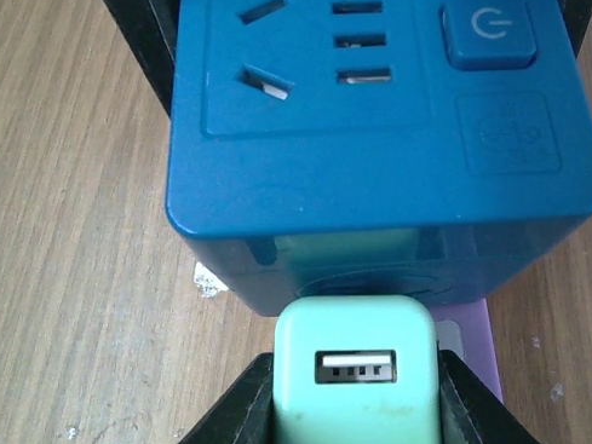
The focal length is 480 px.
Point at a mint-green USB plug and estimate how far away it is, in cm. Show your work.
Location: (356, 369)
Edges: (274, 401), (437, 401)
Span in the image = 437 - 274 = 163 px
Physical span ≈ 2.4 cm
Depth = focal length · physical span / span in the image = 480 · 2.4 / 163 = 7.1 cm
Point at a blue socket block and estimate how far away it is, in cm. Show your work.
Location: (383, 127)
Edges: (172, 120), (591, 120)
Span in the image = 591 - 172 = 419 px
Physical span ≈ 5.7 cm
Depth = focal length · physical span / span in the image = 480 · 5.7 / 419 = 6.5 cm
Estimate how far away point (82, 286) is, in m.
0.16
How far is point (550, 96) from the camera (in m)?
0.07
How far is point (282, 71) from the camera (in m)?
0.07
